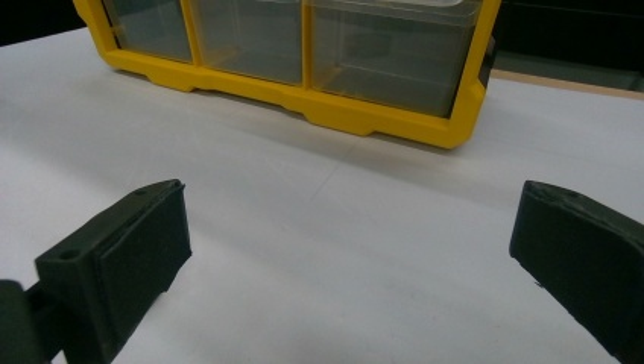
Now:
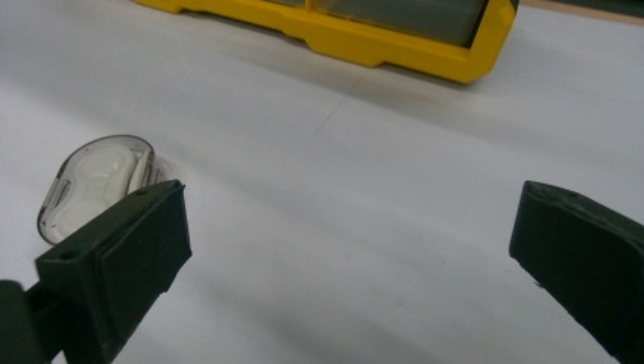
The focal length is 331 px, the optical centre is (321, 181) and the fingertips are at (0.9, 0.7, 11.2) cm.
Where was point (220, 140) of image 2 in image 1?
[224, 204]
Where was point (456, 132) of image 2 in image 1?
[443, 194]
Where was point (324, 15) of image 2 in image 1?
[319, 92]
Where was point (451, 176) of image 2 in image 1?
[440, 235]
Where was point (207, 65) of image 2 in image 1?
[215, 137]
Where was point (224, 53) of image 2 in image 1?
[230, 126]
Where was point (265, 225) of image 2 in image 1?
[263, 284]
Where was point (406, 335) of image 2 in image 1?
out of view
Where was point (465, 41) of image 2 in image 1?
[445, 112]
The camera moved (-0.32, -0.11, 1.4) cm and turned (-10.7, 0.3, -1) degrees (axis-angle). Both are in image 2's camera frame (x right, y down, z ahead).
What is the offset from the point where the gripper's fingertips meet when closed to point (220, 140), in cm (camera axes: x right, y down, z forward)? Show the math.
Same point in image 1: (224, 204)
Lens distortion: small
Corrected for the turn = (224, 204) rotated by (10.7, -0.3, 1) degrees = (222, 140)
Disparity in x = 222 - 220 = 2 px, too small to triangulate
Depth by eye ≈ 18.8 cm
Right of the camera = (x - centre x) * depth / focal length = (220 - 321) * 18.8 / 331 = -5.7 cm
Down from the camera = (y - centre y) * depth / focal length = (140 - 181) * 18.8 / 331 = -2.3 cm
Offset = (right, down, depth) - fingertips = (-5.7, -2.3, 18.8) - (0.9, 0.7, 11.2) = (-6.6, -3.0, 7.6) cm
Is that point where the fingertips would close? no
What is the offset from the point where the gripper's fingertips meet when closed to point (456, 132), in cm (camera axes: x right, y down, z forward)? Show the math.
Same point in image 1: (443, 194)
Lens distortion: small
Corrected for the turn = (443, 194) rotated by (10.7, -0.3, 1) degrees = (442, 134)
Disparity in x = 442 - 456 = -14 px
Pixels from centre = 442 - 321 = 121 px
Depth = (focal length * move right - pixels from centre * move ahead) / disparity = (331 * (-0.32) - 121 * 1.4) / (-14) = (-105.92 - 169.4) / (-14) = -275.32 / (-14) = 19.7 cm
Right of the camera = (x - centre x) * depth / focal length = (456 - 321) * 19.7 / 331 = 8.0 cm
Down from the camera = (y - centre y) * depth / focal length = (132 - 181) * 19.7 / 331 = -2.9 cm
Offset = (right, down, depth) - fingertips = (8.0, -2.9, 19.7) - (0.9, 0.7, 11.2) = (7.1, -3.6, 8.5) cm
Is that point where the fingertips would close? no
